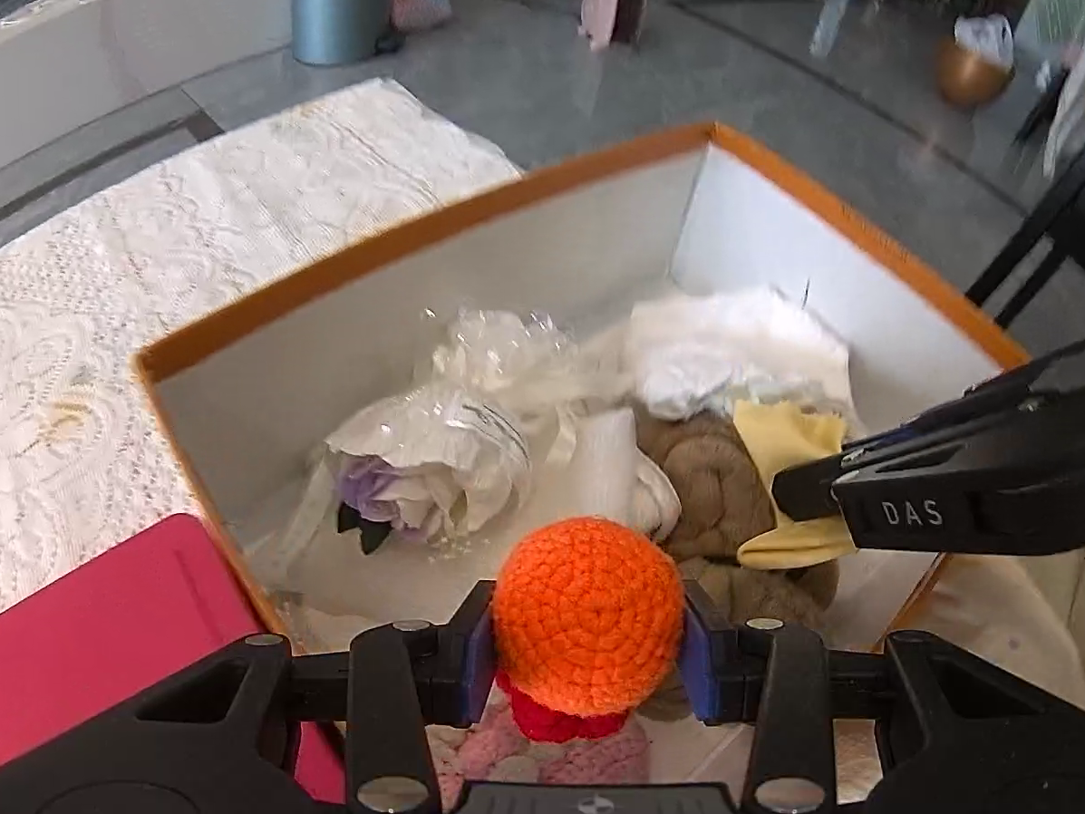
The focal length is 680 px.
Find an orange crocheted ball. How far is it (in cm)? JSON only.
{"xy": [588, 598], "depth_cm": 11.8}
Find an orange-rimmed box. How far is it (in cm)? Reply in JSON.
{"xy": [699, 209], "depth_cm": 35.6}
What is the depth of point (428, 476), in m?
0.220
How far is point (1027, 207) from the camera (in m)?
1.601
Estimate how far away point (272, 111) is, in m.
1.186
